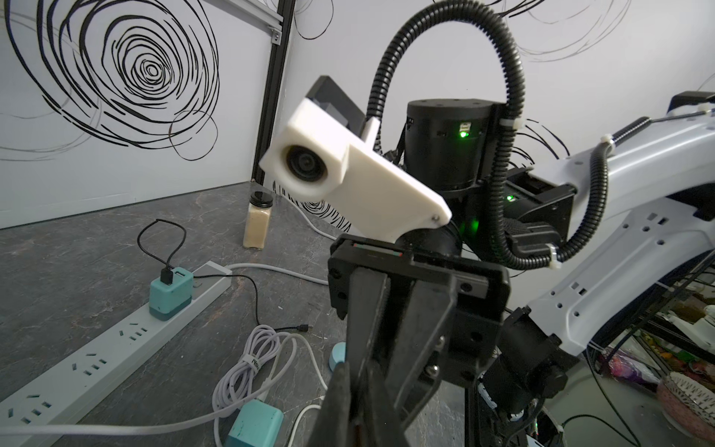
1. Tapping the teal charger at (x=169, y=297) on its left side as the camera sees it: will that move the teal charger away from the white power strip? Return JSON.
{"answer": "yes"}
2. When passing the white power strip over to the teal charger, does the object travel rightward in the photo? Return JSON.
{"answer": "yes"}
